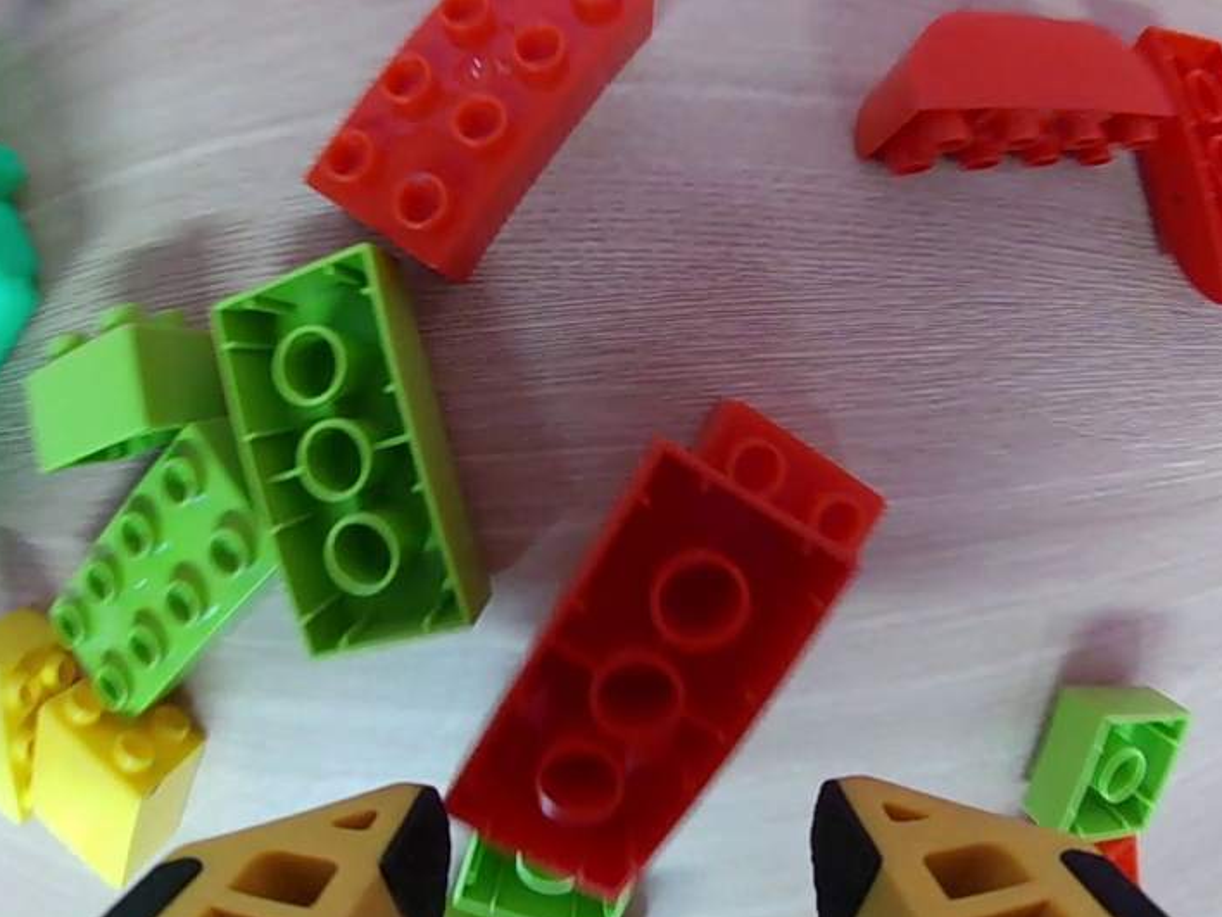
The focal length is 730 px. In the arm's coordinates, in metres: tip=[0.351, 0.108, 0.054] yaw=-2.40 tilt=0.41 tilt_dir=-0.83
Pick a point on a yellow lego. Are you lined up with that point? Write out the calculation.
Yellow lego: pixel (114, 777)
Going straight down, the gripper lands at: (633, 797)
Gap right in the image ≈ -0.107 m
Gap up in the image ≈ -0.017 m (measured parallel to the ground, though from here the point appears above the landing spot)
Image right, in the arm's axes = (cos(yaw), sin(yaw)) = (cos(-2.40), sin(-2.40)) = (-0.737, -0.675)
Image up, in the arm's axes = (-sin(yaw), cos(yaw)) = (0.675, -0.737)
Move = gap right · image right + gap up · image up = -0.107 · (-0.737, -0.675) + (-0.017) · (0.675, -0.737) = (0.067, 0.085) m
Target = tip + move = (0.351, 0.108) + (0.067, 0.085) = (0.418, 0.193) m
Length of the move = √(0.067² + 0.085²) = 0.108 m
Lined up (within 0.02 m)? 0.108 ≥ 0.02, so no
